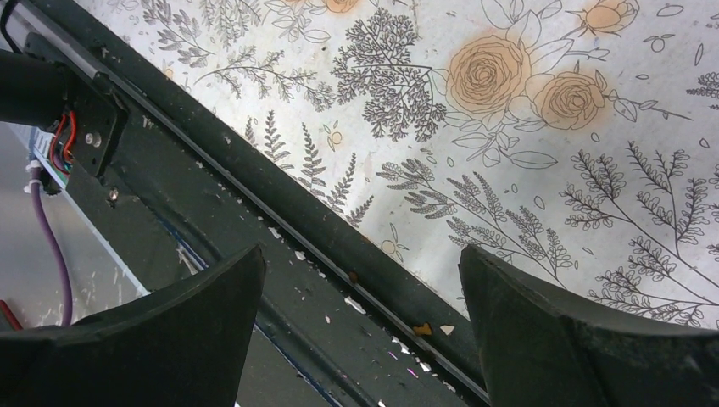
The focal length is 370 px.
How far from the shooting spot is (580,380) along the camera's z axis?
6.7 cm

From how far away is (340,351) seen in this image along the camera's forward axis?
0.220 metres

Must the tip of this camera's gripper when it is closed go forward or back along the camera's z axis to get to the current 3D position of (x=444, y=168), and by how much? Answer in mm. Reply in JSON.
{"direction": "forward", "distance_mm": 44}

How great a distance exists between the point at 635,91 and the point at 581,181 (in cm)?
4.3

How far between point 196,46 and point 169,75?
0.037 metres

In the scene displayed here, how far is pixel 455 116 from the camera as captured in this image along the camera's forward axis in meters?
0.191

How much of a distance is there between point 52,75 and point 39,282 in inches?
8.79

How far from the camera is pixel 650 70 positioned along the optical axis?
0.503 feet

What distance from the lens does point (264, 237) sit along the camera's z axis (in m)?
0.249

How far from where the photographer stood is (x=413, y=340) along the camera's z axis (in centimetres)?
21.7

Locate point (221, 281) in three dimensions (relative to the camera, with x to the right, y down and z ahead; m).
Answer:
(-0.041, 0.021, 0.106)

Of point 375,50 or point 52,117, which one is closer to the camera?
point 375,50

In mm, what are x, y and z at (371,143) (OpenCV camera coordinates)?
(5, -37, 213)

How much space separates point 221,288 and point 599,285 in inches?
6.15

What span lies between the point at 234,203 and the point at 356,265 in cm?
10.1

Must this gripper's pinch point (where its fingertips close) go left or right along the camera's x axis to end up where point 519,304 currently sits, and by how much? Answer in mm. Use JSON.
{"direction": "right", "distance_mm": 41}

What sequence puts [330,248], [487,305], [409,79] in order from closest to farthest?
[487,305]
[409,79]
[330,248]

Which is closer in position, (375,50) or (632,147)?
(632,147)

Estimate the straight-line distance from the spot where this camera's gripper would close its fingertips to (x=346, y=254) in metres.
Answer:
0.083

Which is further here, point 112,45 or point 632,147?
point 112,45

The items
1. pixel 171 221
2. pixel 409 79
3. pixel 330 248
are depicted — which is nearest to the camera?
pixel 409 79

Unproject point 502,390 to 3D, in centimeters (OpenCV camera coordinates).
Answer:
(4.0, 5.3, 10.5)

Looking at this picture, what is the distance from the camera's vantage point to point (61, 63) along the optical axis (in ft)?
1.148

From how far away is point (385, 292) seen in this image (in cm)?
22.4

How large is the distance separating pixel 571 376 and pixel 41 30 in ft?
1.777

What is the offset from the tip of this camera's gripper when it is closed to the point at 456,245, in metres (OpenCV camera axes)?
(0.049, 0.001, 0.041)

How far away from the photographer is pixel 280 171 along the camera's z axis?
253mm
